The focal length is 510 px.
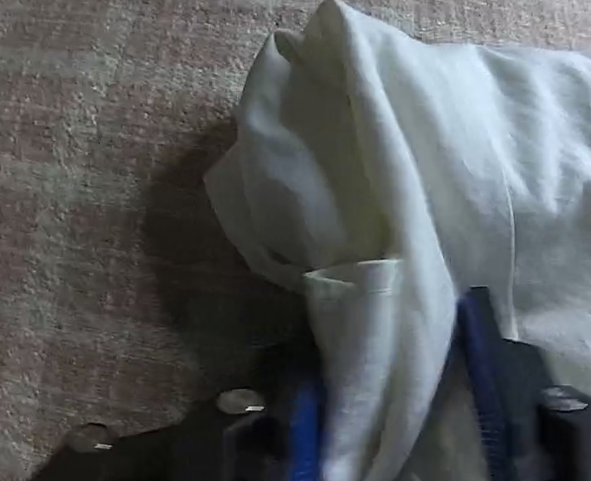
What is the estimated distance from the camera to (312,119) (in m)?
0.118

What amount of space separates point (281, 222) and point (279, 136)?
0.067ft

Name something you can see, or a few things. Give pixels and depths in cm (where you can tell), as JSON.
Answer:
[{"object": "checked pink carpet", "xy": [37, 7]}, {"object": "white folded garment", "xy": [576, 206], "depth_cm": 11.5}]

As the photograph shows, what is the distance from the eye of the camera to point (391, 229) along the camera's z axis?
0.332 feet

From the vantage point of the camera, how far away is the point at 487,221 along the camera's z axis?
0.107 meters

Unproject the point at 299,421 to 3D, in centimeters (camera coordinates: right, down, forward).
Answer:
(0.0, 3.0, 8.2)

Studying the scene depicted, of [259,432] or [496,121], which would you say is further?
[496,121]

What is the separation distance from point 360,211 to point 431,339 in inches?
1.21

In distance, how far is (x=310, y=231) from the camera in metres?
0.113

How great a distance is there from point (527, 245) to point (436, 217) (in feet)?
0.086

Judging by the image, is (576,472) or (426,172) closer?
(576,472)

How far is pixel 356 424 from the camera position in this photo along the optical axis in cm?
9.4

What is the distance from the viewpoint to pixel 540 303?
115mm

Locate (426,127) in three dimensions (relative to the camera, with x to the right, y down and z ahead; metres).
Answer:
(0.029, -0.025, 0.110)

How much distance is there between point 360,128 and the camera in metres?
0.108

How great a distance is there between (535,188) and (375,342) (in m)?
0.057

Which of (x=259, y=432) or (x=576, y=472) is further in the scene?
(x=259, y=432)

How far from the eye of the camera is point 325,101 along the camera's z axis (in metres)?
0.118
